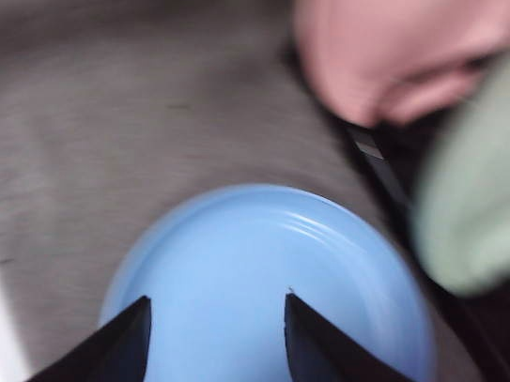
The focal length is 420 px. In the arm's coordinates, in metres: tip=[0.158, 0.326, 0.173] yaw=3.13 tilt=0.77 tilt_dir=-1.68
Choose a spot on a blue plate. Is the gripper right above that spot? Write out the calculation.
Blue plate: at (266, 267)
Spot straight below the gripper: (192, 348)
Offset right in the picture ≈ 0.046 m
Offset up in the picture ≈ 0.051 m
Picture right, in the arm's axes = (cos(yaw), sin(yaw)) = (cos(3.13), sin(3.13)) = (-1.000, 0.012)
Picture up, in the arm's axes = (-sin(yaw), cos(yaw)) = (-0.012, -1.000)
Move = offset right × picture right + offset up × picture up = 0.046 × (-1.000, 0.012) + 0.051 × (-0.012, -1.000) = (-0.047, -0.050) m
Target = tip + move = (0.158, 0.326) + (-0.047, -0.050) = (0.111, 0.276) m
Distance to move = √((-0.047)² + (-0.050)²) = 0.069 m
Lined up (within 0.02 m)? 0.069 ≥ 0.02, so no
